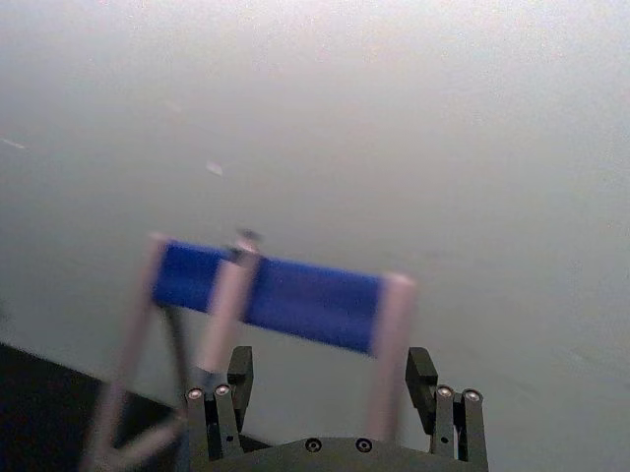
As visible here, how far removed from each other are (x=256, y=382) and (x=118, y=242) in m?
0.32

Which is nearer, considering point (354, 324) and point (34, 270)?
point (354, 324)

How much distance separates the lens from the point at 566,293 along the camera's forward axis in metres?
0.39

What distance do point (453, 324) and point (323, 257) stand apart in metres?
0.17

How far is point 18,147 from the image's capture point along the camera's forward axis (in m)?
0.70

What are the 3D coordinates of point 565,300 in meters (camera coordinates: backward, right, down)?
(-0.391, 0.257, 0.065)

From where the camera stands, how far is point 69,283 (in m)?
0.67

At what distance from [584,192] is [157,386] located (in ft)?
2.05

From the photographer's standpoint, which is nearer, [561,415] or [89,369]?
[561,415]

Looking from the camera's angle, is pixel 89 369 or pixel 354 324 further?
pixel 89 369

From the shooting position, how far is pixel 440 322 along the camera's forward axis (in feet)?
1.44

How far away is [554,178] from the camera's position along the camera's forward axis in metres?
0.39

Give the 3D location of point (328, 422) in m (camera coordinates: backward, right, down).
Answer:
(-0.496, 0.020, 0.239)

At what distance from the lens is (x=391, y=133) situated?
0.45m

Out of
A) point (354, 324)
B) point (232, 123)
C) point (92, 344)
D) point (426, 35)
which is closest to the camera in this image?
point (354, 324)

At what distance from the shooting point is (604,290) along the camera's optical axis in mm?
378

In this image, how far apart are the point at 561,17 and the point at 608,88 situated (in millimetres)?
85

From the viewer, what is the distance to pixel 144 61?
58.1 cm

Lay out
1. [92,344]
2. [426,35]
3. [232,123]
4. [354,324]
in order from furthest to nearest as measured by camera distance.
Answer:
[92,344] > [232,123] > [426,35] > [354,324]

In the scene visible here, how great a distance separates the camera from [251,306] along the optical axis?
387 millimetres

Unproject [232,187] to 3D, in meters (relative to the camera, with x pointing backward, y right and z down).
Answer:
(-0.535, -0.110, -0.068)

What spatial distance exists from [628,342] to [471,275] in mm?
155

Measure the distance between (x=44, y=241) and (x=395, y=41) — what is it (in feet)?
2.19
